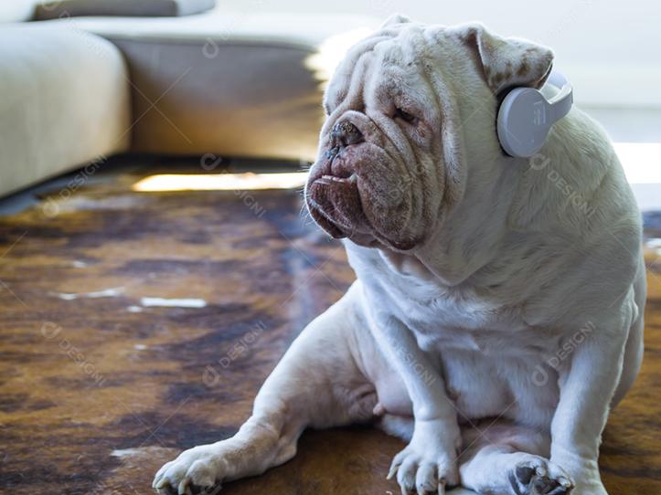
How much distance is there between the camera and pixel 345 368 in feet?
5.47

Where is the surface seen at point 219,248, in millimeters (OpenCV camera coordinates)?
(-321, 4, 2913)

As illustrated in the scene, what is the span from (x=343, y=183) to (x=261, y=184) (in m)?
2.47

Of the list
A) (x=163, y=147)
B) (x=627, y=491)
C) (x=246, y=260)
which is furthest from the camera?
(x=163, y=147)

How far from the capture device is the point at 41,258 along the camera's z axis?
2.78m

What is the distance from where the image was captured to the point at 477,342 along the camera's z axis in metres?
1.45

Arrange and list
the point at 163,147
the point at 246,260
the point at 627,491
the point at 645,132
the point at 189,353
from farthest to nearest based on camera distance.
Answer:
1. the point at 645,132
2. the point at 163,147
3. the point at 246,260
4. the point at 189,353
5. the point at 627,491

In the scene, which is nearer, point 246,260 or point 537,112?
point 537,112

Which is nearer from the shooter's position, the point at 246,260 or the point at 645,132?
the point at 246,260

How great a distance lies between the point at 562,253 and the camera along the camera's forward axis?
1.36 metres

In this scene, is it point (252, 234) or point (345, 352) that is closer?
point (345, 352)

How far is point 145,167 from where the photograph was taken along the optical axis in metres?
4.10

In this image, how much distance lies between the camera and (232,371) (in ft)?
6.61

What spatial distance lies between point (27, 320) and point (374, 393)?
96 centimetres

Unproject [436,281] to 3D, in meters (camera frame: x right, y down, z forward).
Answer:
(0.15, 0.05, 1.40)

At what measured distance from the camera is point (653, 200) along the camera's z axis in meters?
3.49

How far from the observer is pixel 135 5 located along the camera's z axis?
14.8 feet

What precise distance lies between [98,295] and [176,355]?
1.53 feet

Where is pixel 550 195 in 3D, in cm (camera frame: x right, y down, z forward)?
(29, -7, 135)

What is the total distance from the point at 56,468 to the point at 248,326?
74cm

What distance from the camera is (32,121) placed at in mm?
3314

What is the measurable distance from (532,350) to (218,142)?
8.86ft

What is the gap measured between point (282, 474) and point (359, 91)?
612 millimetres
